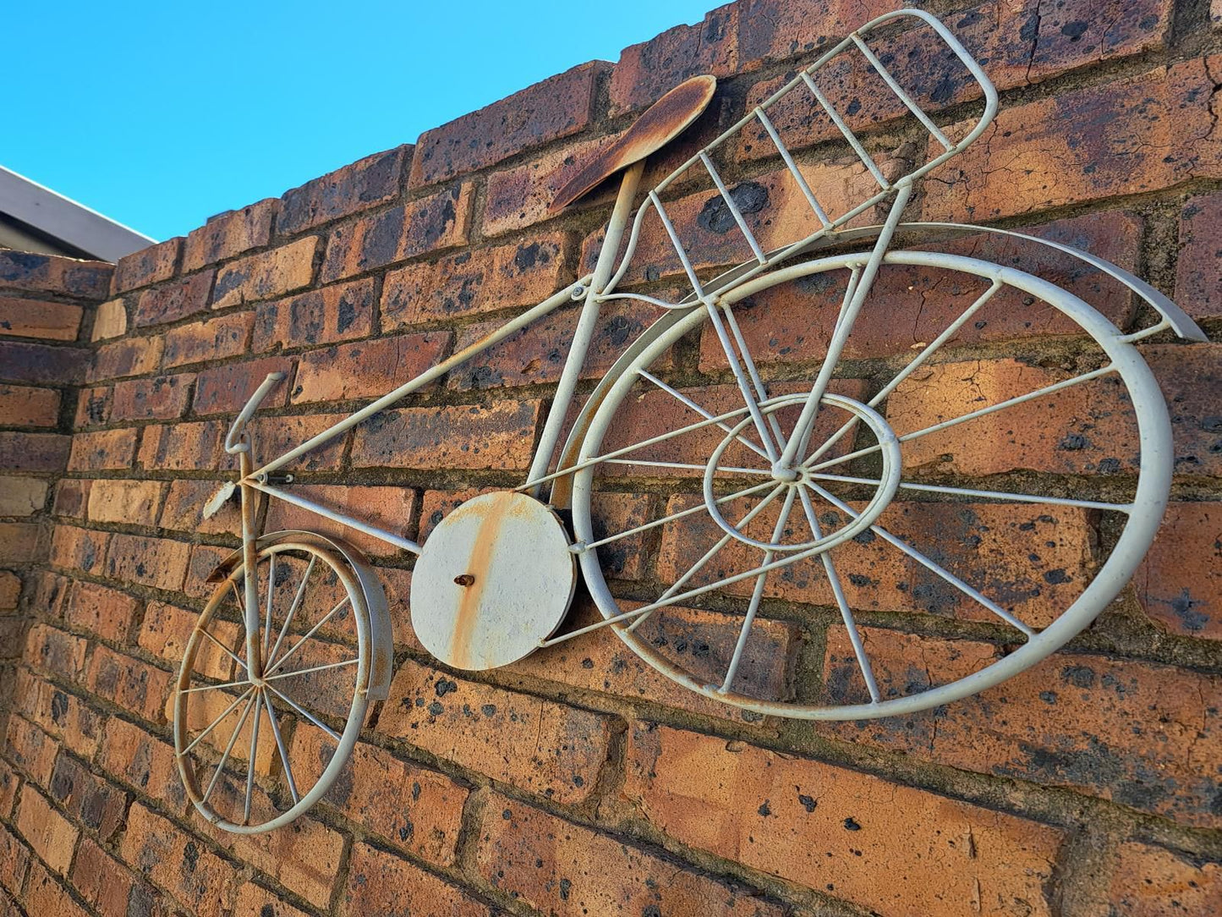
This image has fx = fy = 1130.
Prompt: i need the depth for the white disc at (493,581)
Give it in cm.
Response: Somewhere near 70.7cm.

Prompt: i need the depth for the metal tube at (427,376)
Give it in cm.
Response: Somewhere near 81.5cm.

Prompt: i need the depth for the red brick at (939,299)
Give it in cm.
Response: Somewhere near 59.3cm.

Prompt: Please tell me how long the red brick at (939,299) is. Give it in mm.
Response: It measures roughly 235mm.

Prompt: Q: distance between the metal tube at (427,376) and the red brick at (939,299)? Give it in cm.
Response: They're about 37.7cm apart.

